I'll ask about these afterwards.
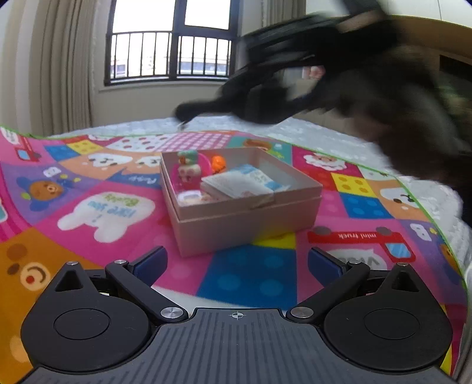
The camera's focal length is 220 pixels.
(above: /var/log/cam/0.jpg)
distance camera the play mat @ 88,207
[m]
0.296 m
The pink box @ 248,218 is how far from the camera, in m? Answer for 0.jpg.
0.241 m
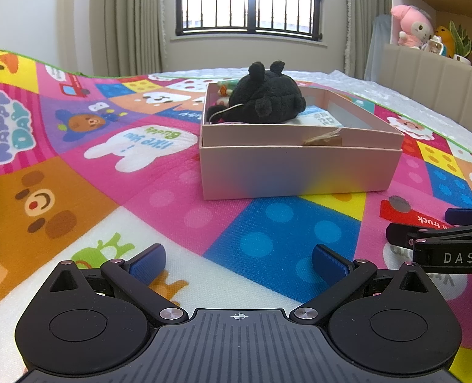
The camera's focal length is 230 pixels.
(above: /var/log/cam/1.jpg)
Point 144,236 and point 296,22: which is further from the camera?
Point 296,22
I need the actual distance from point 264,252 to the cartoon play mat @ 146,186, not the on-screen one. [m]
0.126 m
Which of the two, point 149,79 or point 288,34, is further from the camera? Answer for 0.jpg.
Point 149,79
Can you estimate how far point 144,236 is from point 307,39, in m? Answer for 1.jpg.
2.182 m
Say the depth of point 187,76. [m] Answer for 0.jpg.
1.834 m
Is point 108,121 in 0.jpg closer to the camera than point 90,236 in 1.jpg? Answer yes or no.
No
